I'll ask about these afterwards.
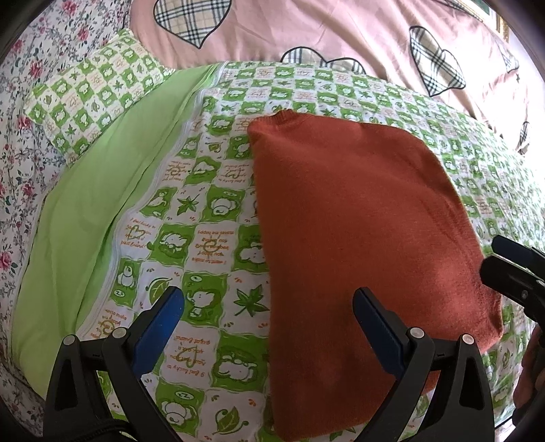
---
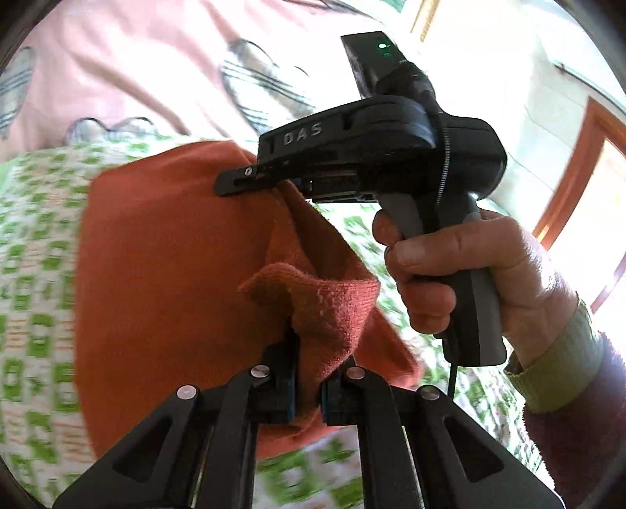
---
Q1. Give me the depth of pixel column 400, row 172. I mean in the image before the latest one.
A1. Approximately 188mm.

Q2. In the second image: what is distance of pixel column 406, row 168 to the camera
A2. The depth is 88mm.

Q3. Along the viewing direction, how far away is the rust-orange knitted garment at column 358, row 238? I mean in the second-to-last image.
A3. Roughly 140mm from the viewpoint.

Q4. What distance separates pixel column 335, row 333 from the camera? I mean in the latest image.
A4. 86mm or so.

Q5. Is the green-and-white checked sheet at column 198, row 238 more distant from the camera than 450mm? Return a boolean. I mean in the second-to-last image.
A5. false

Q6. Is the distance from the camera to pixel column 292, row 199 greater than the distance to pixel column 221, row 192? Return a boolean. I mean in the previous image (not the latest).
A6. false

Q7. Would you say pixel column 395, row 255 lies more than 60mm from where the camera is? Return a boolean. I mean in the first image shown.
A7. true

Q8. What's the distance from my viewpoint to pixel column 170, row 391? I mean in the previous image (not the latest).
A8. I'd say 109mm.

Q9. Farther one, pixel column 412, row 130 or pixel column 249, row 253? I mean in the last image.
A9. Pixel column 249, row 253, I'd say.

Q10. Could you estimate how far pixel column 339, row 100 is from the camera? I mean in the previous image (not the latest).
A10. 307mm, roughly.

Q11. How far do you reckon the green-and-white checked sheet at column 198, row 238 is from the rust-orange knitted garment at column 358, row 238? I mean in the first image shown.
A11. Estimated: 136mm.

